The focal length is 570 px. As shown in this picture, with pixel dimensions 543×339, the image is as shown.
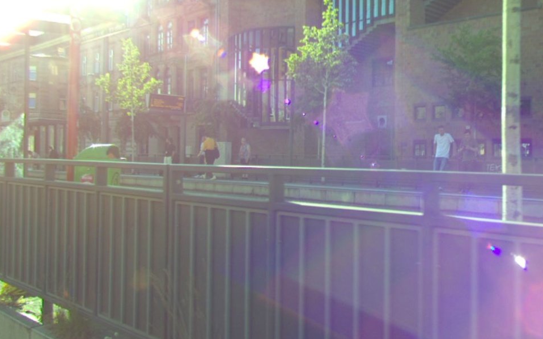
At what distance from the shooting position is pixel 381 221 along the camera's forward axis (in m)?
10.3

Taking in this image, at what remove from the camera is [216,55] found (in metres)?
44.3

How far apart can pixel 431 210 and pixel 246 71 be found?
2838 centimetres

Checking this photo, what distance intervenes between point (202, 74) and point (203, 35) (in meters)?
3.04

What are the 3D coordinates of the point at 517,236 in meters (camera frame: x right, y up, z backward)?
(3.69, -0.98, -8.15)

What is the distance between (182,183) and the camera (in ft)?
65.9

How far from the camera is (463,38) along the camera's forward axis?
25.4 meters

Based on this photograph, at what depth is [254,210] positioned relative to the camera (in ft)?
45.3

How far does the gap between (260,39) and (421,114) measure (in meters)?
12.8

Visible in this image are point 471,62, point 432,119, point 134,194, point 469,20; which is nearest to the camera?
point 134,194

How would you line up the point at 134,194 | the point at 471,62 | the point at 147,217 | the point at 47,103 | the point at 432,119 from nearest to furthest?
the point at 147,217 → the point at 134,194 → the point at 471,62 → the point at 432,119 → the point at 47,103

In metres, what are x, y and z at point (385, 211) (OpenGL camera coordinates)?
(2.61, -0.95, -12.79)

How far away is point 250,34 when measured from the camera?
3933cm

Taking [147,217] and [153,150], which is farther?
[153,150]

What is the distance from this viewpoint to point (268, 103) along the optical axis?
4219cm

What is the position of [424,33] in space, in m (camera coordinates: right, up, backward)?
(8.44, 7.30, -30.15)

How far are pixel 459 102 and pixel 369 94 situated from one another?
43.0 feet

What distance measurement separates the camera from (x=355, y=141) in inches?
1392

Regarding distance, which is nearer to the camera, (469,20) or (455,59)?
(455,59)

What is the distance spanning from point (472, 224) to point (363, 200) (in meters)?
4.04

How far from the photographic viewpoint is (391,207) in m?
13.5

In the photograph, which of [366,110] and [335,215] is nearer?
[335,215]

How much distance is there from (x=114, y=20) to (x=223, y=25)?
124 feet
